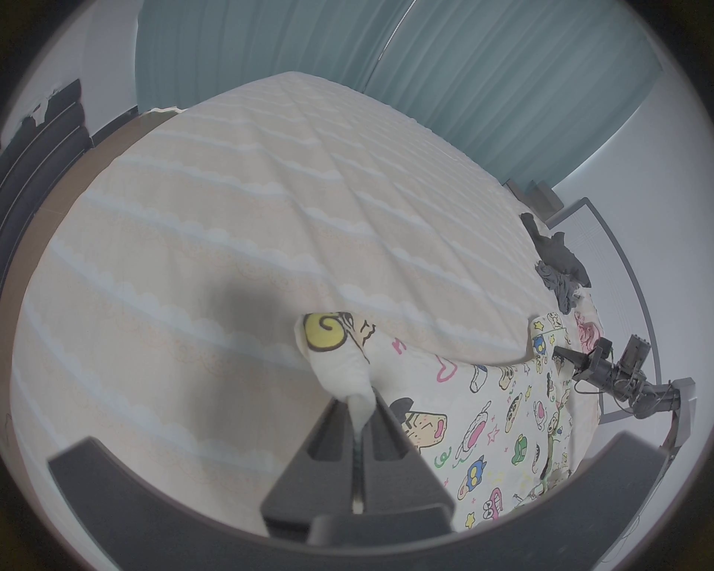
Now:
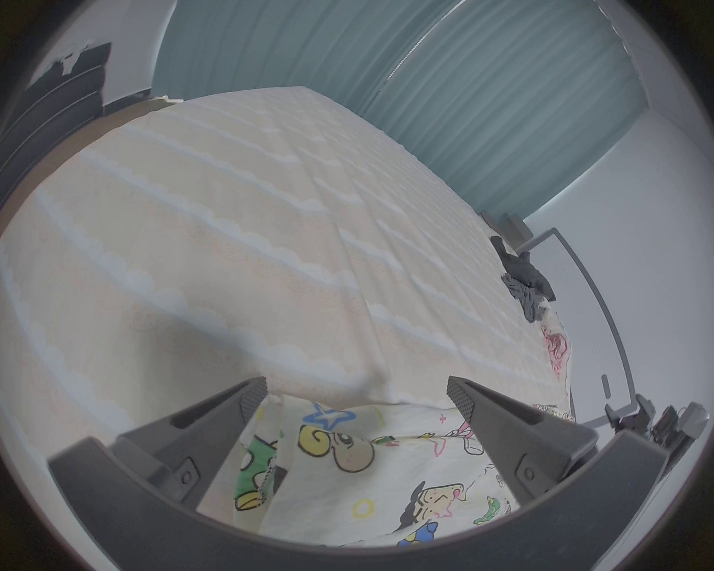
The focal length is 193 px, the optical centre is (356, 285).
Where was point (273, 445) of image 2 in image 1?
moved
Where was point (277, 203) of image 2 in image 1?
[262, 274]
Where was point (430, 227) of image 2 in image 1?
[457, 232]
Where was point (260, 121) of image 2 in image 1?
[235, 137]
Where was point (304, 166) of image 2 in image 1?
[292, 197]
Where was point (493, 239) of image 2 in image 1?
[524, 217]
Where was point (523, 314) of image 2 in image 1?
[558, 305]
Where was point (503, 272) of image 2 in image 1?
[537, 260]
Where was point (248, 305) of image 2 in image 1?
[253, 430]
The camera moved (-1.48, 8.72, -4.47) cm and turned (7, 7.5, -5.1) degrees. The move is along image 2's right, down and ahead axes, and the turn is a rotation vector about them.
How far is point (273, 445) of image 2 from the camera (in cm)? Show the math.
In image 1: it moved, so can't triangulate
Estimated depth ≈ 7.6 cm
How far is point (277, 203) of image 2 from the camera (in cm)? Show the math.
In image 1: (262, 274)
Lens distortion: too large to triangulate
Estimated depth ≈ 18.5 cm
